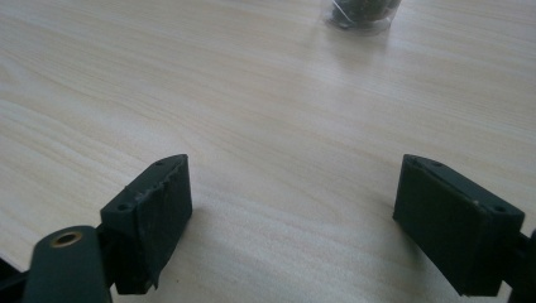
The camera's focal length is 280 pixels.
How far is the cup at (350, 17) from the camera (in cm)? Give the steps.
Actual span ≈ 4.3 cm
Endpoints: (325, 17), (392, 17)
Apparent span = 392 − 325 = 67 px
Depth = focal length × actual span ÷ apparent span = 280 × 4.3 ÷ 67 = 18.0 cm
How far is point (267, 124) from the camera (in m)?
0.132
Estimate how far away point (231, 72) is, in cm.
15.6
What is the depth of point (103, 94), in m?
0.145
